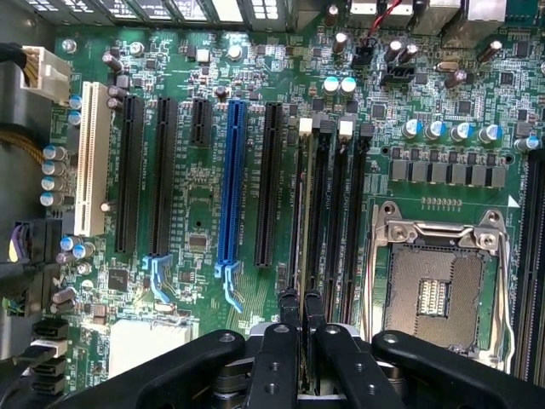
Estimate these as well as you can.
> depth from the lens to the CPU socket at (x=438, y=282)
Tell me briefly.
Around 18.3 cm.
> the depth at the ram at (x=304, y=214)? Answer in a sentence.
I'd say 18.7 cm.
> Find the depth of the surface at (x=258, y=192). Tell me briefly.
Approximately 19.1 cm.
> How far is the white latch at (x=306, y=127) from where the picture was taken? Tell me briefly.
About 17.0 cm from the camera.
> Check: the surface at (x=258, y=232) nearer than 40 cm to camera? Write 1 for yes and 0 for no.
1
